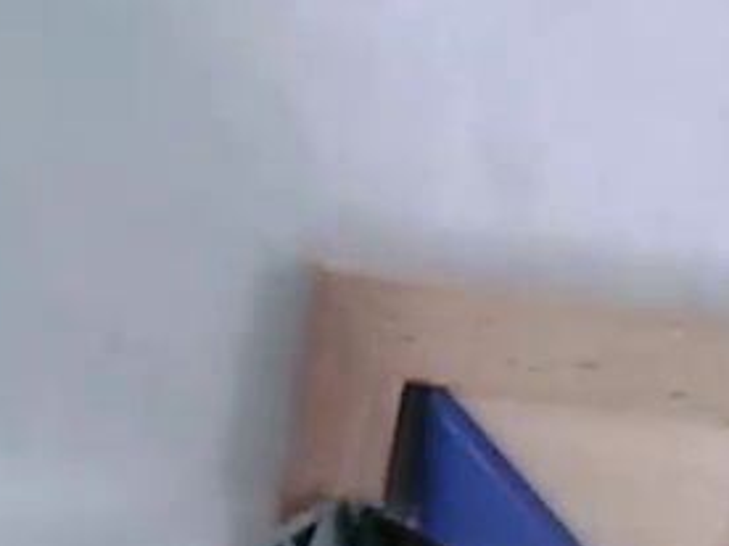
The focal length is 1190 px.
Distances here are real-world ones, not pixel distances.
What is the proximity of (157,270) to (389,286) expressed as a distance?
0.076 ft

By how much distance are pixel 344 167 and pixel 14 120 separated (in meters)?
0.032

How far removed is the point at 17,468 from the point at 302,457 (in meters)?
0.029

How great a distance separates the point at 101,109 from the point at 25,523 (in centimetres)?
4.4

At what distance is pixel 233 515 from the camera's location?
0.126 metres

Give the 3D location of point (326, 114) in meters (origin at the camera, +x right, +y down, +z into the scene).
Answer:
(-0.004, -0.015, 0.117)

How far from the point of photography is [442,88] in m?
0.117

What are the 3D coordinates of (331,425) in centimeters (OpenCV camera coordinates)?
(-0.3, 1.6, 12.3)

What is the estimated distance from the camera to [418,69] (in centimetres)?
11.7

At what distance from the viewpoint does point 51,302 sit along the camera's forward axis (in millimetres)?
120

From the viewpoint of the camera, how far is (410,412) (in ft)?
0.404

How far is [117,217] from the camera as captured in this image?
0.119 m

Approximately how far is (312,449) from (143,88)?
40 millimetres

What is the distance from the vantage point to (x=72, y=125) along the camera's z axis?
0.117m

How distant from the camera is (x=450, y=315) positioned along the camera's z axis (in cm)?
12.2

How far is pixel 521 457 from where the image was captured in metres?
0.125

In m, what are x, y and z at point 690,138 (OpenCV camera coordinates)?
(0.033, -0.014, 0.119)
